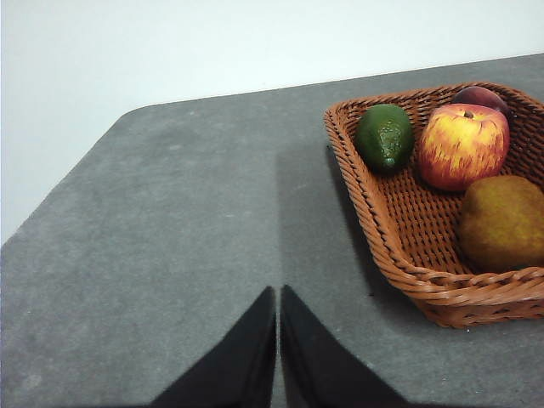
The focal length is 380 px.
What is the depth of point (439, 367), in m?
0.220
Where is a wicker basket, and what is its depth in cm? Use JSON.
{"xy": [409, 218], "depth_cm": 31.9}
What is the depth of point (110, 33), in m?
0.642
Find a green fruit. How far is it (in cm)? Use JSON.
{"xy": [384, 138], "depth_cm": 35.5}
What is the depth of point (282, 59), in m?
0.671
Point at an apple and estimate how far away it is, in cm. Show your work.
Location: (463, 144)
Edges: (463, 104), (463, 189)
Apparent size = 189 - 104 = 85 px
Real size: about 7.4 cm
Depth = focal length * real size / apparent size = 380 * 7.4 / 85 = 33.1 cm
